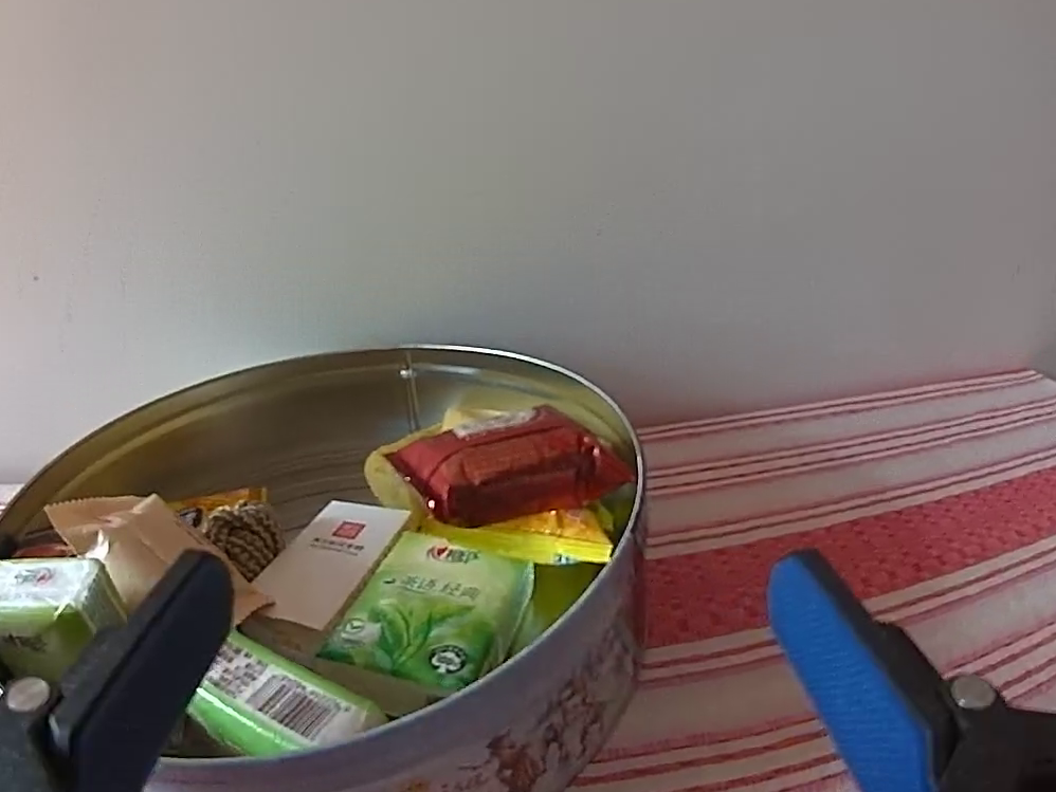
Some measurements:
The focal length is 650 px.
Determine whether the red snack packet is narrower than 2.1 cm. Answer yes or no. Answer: no
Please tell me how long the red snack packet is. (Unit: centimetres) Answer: approx. 6.8 cm
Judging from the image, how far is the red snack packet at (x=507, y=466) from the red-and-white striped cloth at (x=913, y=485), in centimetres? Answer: approx. 22.0 cm
